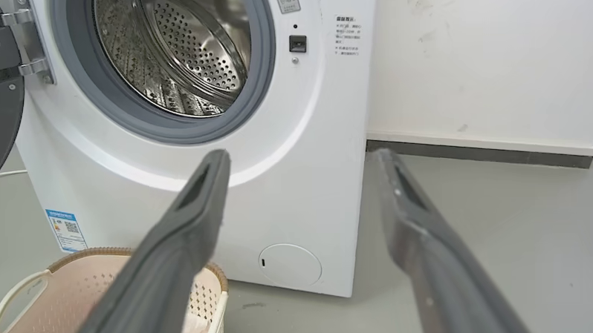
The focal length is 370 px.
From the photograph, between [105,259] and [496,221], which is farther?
[496,221]

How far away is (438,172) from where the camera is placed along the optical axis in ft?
3.51

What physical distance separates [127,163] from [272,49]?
1.083ft

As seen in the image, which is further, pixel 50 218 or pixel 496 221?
pixel 496 221

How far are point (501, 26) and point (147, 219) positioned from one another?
37.15 inches

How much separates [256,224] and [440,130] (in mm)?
710

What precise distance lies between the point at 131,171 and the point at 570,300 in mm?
831

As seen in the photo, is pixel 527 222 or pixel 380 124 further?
pixel 380 124

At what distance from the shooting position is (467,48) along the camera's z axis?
0.95 metres

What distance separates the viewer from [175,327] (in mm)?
75

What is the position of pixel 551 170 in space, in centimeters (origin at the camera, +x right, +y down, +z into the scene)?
(73.8, 1.3, 105.8)

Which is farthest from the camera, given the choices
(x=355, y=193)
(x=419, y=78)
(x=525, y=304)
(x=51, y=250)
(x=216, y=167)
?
(x=419, y=78)

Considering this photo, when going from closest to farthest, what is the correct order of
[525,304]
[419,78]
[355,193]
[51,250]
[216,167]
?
[216,167], [355,193], [525,304], [51,250], [419,78]

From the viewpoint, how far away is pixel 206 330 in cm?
63.3

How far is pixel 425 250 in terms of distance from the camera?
79mm

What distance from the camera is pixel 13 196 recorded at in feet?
3.29

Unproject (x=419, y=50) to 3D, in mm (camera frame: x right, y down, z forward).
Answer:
(334, -317, 980)

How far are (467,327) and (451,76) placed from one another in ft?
3.45

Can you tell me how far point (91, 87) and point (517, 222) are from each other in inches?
37.10

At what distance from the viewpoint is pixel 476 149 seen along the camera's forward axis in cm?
109.1

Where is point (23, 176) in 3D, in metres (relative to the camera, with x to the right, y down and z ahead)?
(-0.821, 0.031, 1.081)

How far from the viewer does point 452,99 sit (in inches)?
40.58

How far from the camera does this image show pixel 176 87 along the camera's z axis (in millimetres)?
917
